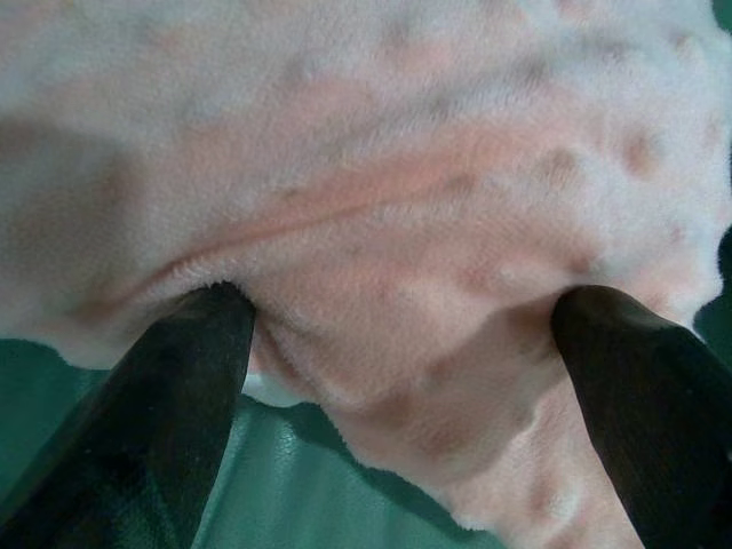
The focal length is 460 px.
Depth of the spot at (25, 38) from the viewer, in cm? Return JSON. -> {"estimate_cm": 7.6}
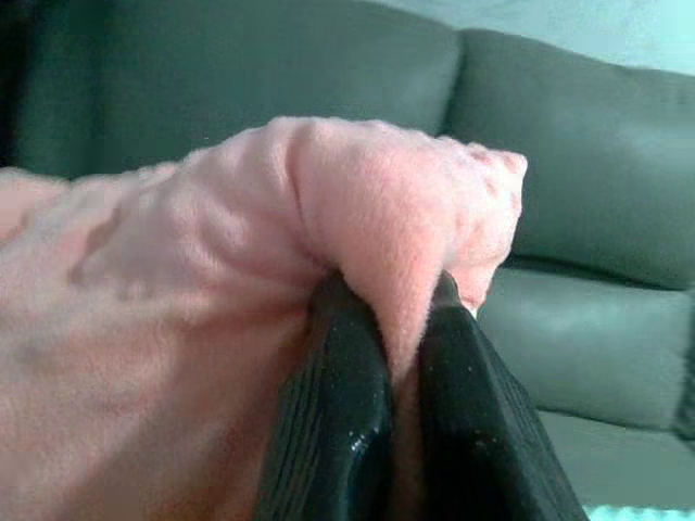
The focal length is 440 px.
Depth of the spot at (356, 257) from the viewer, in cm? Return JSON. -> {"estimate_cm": 7.5}
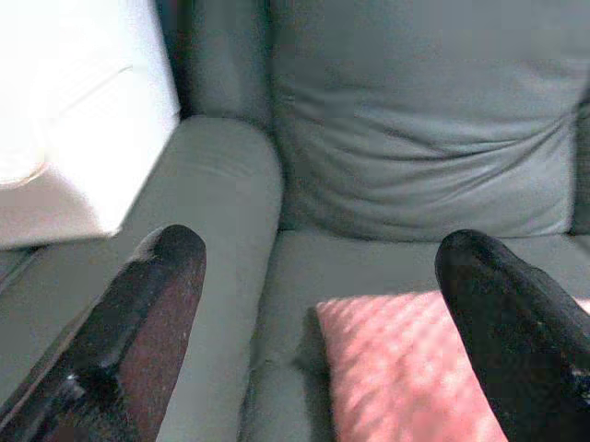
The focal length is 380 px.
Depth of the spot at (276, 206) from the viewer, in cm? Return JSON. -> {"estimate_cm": 62.0}
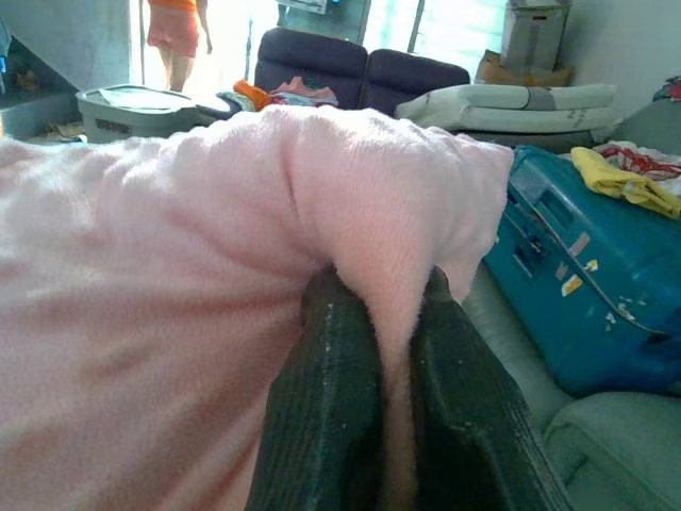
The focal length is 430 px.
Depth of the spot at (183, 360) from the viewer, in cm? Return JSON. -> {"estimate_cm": 9.1}
